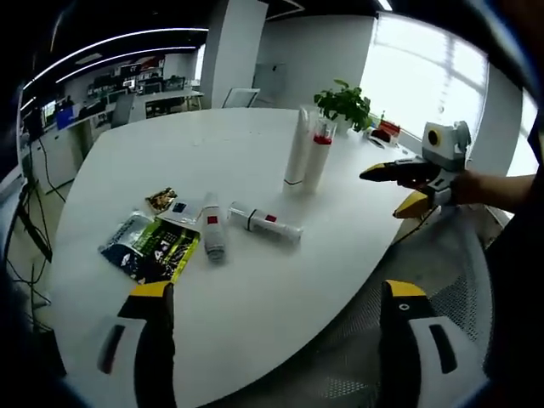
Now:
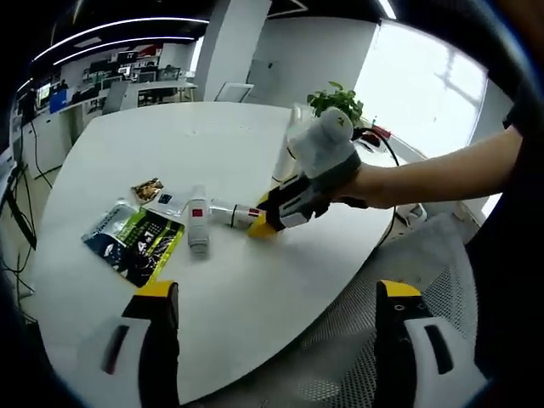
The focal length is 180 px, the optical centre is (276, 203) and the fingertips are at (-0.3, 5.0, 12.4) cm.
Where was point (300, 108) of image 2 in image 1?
[307, 109]
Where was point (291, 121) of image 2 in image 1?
[299, 123]
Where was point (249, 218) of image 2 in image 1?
[265, 223]
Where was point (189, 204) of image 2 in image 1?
[203, 212]
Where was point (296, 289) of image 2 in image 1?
[314, 291]
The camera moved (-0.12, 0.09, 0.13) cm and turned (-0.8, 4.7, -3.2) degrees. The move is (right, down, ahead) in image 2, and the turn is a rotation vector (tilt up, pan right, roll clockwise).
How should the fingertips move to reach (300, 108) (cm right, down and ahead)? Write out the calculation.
Match in image 1: (307, 109)
Lens distortion: too large to triangulate
Depth ≈ 27.3 cm
Right of the camera ≈ 4.1 cm
Down from the camera ≈ -16.1 cm
Offset = (right, down, depth) - fingertips = (4.1, -16.1, 27.3) - (-0.3, 5.0, 12.4) = (4.4, -21.1, 14.9) cm
Between the fingers? no
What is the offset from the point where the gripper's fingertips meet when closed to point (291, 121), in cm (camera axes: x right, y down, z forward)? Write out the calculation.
Match in image 1: (299, 123)
Lens distortion: small
Without the rotation = (299, 123) rotated by (0.8, -4.7, 3.2) degrees = (289, 122)
Shift in x = 289 - 291 = -2 px, too small to triangulate
Depth ≈ 28.3 cm
Right of the camera ≈ 2.5 cm
Down from the camera ≈ -14.0 cm
Offset = (right, down, depth) - fingertips = (2.5, -14.0, 28.3) - (-0.3, 5.0, 12.4) = (2.8, -19.0, 15.9) cm
Between the fingers? no
